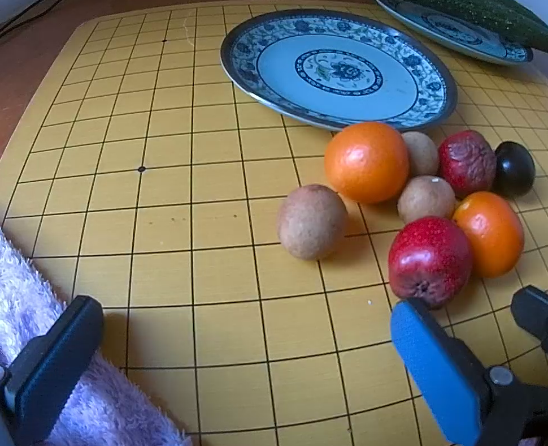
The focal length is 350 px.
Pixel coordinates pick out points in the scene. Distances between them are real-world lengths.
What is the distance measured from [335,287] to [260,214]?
4.3cm

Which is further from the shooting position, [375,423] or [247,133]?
[247,133]

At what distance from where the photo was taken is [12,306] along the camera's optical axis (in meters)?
0.097

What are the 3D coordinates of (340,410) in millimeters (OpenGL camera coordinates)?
(22, -61, -99)

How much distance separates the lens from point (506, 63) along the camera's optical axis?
22.0 cm

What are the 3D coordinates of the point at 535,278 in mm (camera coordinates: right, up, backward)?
(126, -28, -129)

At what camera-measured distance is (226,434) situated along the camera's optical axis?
3.66 inches

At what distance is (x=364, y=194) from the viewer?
13.2 cm

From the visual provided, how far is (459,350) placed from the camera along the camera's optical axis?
7.6 centimetres

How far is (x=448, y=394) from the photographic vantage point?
70 millimetres

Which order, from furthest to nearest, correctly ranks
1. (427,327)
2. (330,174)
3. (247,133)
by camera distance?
(247,133), (330,174), (427,327)

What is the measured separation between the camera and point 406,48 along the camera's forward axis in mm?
217

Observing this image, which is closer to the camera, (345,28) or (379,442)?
(379,442)

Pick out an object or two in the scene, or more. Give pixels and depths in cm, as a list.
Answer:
- big orange (366, 162): 12.6 cm
- empty blue-patterned plate (429, 98): 18.7 cm
- yellow Go board (159, 245): 12.9 cm

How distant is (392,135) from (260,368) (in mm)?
100

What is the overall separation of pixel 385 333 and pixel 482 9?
301 mm

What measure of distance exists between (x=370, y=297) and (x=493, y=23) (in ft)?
0.964

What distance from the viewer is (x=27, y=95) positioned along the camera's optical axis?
190 mm
